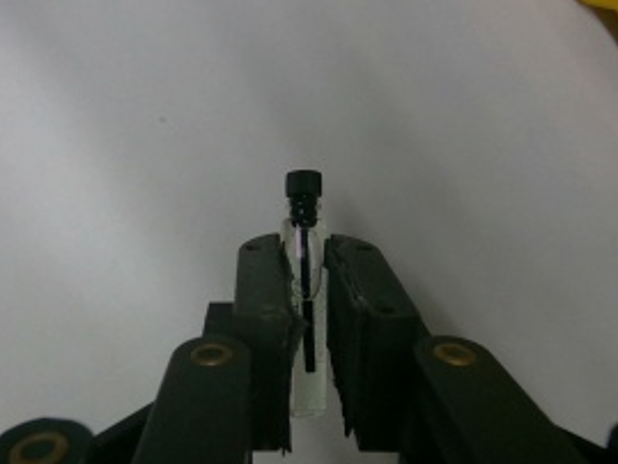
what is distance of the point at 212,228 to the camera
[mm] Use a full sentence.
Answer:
Looking through the camera, the point at 212,228 is about 141 mm away.
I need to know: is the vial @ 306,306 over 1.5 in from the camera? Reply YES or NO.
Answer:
YES
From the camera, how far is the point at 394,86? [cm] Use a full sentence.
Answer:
Relative to the camera, the point at 394,86 sits at a depth of 15 cm.
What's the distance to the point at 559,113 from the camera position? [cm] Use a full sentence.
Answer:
The point at 559,113 appears at a camera distance of 15 cm.
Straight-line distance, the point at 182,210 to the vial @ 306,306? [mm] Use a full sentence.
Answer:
A string stretched from the point at 182,210 to the vial @ 306,306 would measure 65 mm.
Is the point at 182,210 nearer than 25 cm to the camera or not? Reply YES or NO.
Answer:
YES
